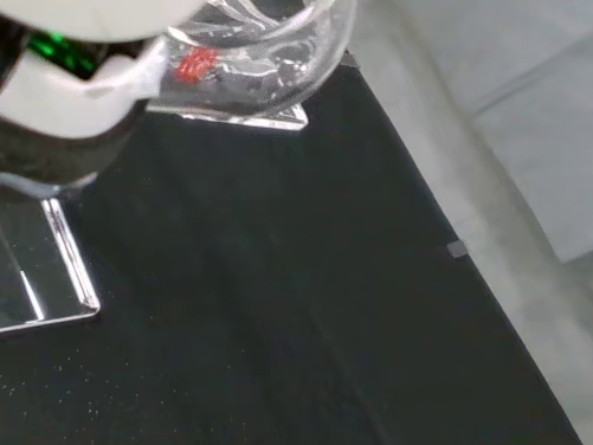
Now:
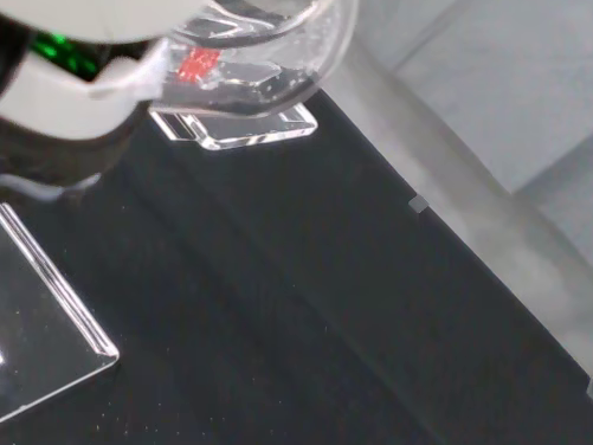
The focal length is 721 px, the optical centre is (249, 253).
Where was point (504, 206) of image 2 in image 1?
[556, 275]
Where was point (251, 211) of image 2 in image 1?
[276, 213]
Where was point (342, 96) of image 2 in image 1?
[416, 133]
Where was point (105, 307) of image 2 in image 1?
[102, 263]
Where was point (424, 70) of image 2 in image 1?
[501, 122]
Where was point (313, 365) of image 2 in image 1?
[294, 370]
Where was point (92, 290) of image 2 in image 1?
[94, 245]
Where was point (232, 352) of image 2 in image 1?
[215, 336]
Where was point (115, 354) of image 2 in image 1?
[96, 307]
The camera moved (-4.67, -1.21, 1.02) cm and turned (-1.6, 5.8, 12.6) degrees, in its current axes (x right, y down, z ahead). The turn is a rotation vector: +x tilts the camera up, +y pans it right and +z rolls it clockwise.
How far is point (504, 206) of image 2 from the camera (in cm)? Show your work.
In image 1: (556, 275)
Lens distortion: small
Without the rotation = (556, 275) rotated by (1.6, -5.8, -12.6) degrees = (469, 197)
Parallax in x = 469 - 504 = -35 px
Pixels from centre = 469 - 249 = 220 px
Depth = (focal length × move right - pixels from centre × move ahead) / parallax = (721 × (-4.67) - 220 × 1.02) / (-35) = (-3367.07 - 224.4) / (-35) = -3591.47 / (-35) = 102.6 cm
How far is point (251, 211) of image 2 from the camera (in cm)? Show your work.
In image 1: (276, 213)
Lens distortion: small
Without the rotation = (276, 213) rotated by (1.6, -5.8, -12.6) degrees = (192, 196)
Parallax in x = 192 - 251 = -59 px
Pixels from centre = 192 - 249 = -57 px
Depth = (focal length × move right - pixels from centre × move ahead) / parallax = (721 × (-4.67) - (-57) × 1.02) / (-59) = (-3367.07 - (-58.14)) / (-59) = -3308.93 / (-59) = 56.1 cm
